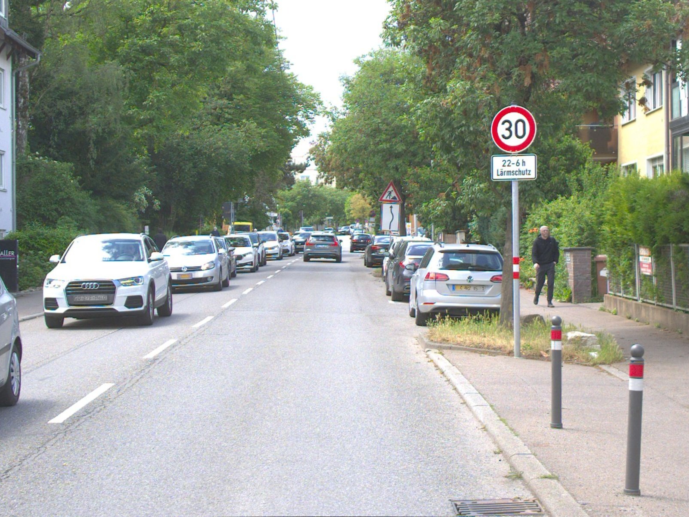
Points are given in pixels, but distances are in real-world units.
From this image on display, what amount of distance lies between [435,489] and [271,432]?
2.78 meters

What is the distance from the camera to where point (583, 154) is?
4766cm

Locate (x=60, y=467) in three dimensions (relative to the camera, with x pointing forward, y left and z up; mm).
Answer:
(9868, 1899, -1389)

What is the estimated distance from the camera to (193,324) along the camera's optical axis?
2470cm

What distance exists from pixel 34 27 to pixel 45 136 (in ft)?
13.9

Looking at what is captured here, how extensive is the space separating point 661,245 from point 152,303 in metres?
8.44

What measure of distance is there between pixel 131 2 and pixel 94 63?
10.2ft

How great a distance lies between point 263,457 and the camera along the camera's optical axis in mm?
10318

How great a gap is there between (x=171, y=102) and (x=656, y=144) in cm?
2100

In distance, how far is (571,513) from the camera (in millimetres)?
8101

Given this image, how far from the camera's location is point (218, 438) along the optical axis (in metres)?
11.3

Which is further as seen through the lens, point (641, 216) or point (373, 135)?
point (373, 135)

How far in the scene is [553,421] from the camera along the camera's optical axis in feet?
40.1

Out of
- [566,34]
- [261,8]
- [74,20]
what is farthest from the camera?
[261,8]

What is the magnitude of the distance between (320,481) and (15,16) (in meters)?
40.4

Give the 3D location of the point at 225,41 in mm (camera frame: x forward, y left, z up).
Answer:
(60053, 4835, 8803)

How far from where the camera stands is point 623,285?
93.4 feet

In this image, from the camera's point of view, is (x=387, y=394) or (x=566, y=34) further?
(x=566, y=34)

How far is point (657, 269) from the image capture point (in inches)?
997

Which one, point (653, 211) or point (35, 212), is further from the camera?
point (35, 212)

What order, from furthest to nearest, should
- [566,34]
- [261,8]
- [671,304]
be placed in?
[261,8] → [671,304] → [566,34]

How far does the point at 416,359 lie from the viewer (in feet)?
61.6

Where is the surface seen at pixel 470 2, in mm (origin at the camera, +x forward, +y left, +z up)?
(21074, -1802, 3623)
